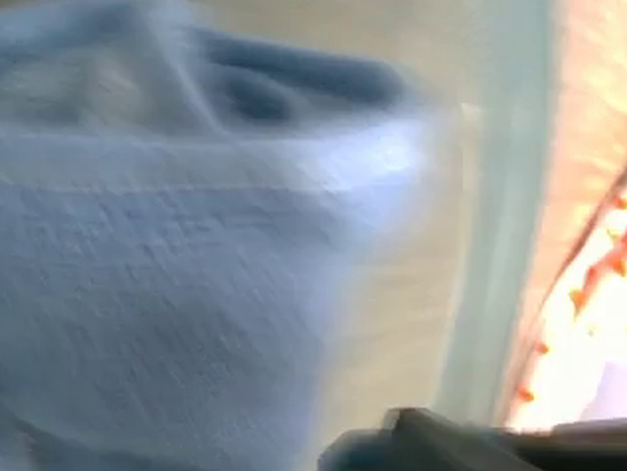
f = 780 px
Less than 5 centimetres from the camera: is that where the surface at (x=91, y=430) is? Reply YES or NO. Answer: NO.
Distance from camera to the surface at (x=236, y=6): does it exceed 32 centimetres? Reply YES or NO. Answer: NO.
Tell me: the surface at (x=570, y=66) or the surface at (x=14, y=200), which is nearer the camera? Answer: The surface at (x=14, y=200).
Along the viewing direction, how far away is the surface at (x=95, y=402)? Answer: Approx. 10.6 centimetres.
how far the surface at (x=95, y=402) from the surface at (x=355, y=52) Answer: Approx. 14.1 centimetres.
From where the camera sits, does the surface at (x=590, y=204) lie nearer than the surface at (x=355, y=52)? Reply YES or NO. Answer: NO.
